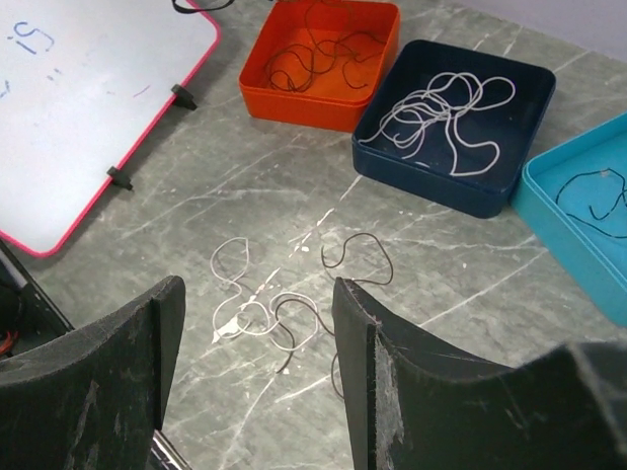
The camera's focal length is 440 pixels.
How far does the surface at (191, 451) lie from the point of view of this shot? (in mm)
Approximately 440 mm.
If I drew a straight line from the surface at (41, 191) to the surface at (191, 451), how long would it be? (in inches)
roughly 14.7 in
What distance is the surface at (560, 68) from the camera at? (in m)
0.599 m or so.
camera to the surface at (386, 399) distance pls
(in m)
Roughly 0.080 m from the viewpoint.
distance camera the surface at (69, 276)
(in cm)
It's 54.6 cm away.
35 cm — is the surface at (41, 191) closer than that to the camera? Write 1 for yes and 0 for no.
0
